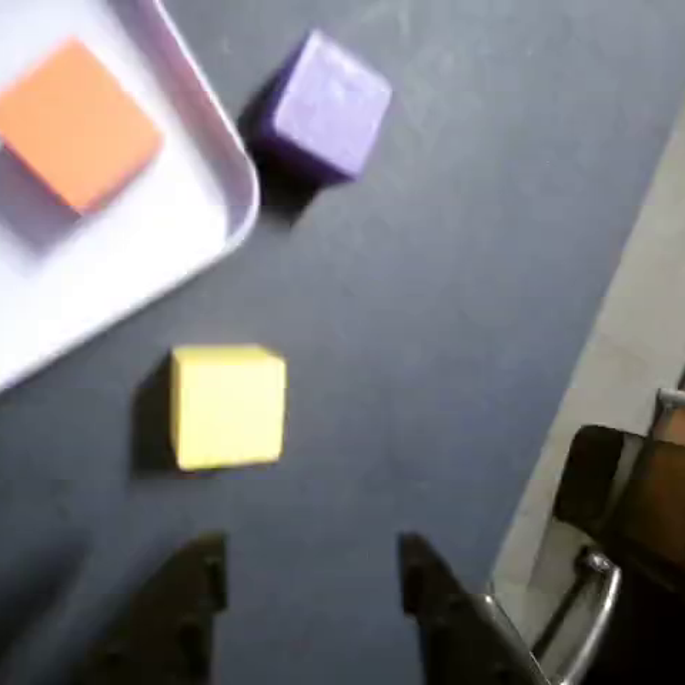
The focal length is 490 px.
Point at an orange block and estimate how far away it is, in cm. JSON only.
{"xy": [73, 123], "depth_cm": 8.8}
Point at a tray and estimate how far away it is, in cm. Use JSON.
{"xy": [50, 286], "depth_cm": 11.3}
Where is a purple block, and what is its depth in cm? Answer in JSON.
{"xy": [328, 104], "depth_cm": 10.9}
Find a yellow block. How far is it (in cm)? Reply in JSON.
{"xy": [227, 406], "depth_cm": 11.2}
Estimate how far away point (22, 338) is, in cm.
11.3
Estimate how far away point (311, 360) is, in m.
0.14
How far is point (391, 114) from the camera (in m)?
0.14
